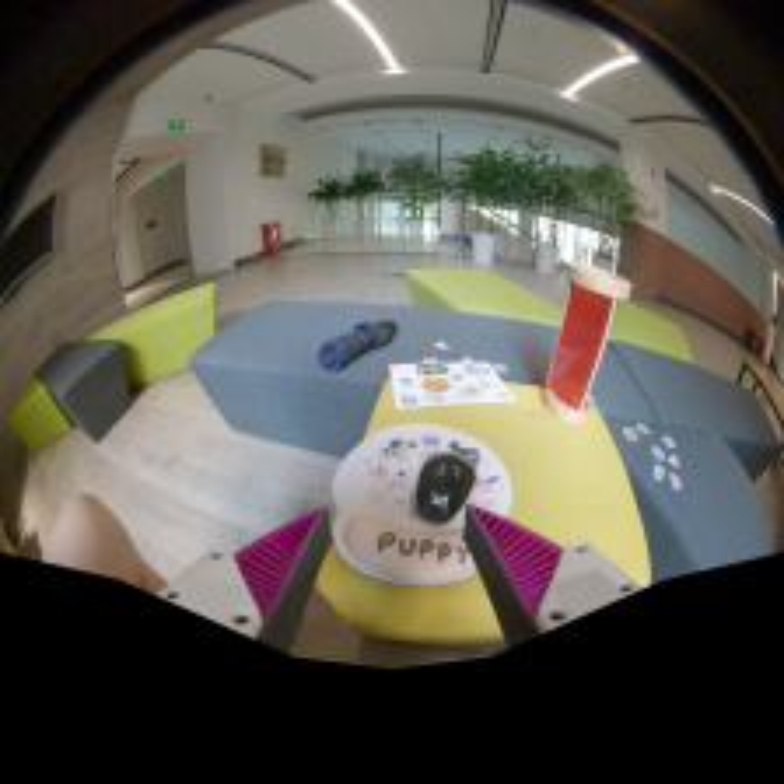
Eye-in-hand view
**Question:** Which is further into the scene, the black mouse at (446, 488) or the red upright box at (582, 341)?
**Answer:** The red upright box

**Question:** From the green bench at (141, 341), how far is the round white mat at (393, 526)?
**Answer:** 161.2 centimeters

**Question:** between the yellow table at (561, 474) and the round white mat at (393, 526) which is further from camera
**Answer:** The yellow table

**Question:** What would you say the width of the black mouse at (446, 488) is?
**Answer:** 5.9 centimeters

